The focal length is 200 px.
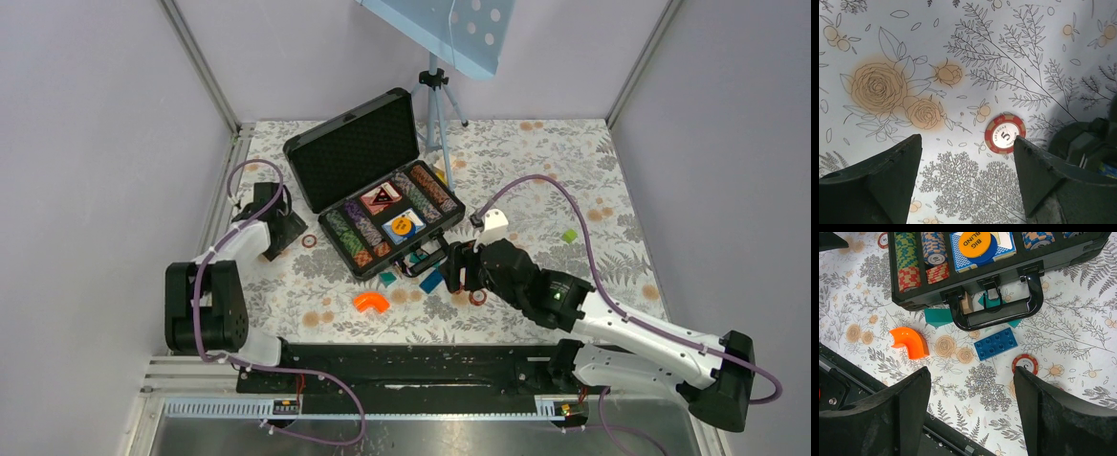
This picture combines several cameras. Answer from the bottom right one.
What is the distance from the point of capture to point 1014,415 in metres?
0.30

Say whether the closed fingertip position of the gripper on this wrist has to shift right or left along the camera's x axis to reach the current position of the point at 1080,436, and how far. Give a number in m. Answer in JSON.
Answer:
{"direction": "right", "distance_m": 0.029}

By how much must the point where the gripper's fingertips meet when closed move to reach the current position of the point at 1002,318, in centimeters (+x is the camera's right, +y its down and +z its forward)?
(4.7, -5.6, 14.2)

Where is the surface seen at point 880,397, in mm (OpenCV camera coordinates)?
(-39, 24, 90)

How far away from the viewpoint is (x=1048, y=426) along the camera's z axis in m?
0.08

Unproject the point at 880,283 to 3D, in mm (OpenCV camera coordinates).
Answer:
(-183, -125, 426)

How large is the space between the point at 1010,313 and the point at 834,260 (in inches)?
17.96

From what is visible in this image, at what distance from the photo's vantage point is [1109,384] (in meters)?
0.27

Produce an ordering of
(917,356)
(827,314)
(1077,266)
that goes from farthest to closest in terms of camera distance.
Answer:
(827,314), (917,356), (1077,266)

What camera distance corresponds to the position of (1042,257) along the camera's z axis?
0.887 feet

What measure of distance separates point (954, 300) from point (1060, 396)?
25.0 cm

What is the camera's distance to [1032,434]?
103 millimetres

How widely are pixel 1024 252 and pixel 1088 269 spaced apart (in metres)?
0.11

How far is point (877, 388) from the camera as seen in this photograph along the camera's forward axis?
390mm

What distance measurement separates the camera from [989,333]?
33.1 centimetres

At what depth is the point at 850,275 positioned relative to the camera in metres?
0.46

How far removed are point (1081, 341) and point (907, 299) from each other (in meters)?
0.28

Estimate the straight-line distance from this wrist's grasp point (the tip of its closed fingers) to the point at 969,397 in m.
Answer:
0.19

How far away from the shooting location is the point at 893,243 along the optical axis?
1.191 feet

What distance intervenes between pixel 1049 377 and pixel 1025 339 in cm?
6.7

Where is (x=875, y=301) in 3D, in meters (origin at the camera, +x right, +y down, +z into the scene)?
(-0.192, -0.088, 0.422)

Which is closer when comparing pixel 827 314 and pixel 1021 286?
pixel 1021 286

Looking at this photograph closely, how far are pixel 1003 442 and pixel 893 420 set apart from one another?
25.8 cm

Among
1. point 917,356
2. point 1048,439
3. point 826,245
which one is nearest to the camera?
point 1048,439

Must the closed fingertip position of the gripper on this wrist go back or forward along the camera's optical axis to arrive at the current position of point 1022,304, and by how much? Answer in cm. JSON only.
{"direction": "forward", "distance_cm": 13.4}

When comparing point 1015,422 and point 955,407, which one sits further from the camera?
point 955,407

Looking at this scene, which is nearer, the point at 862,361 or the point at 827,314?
the point at 862,361
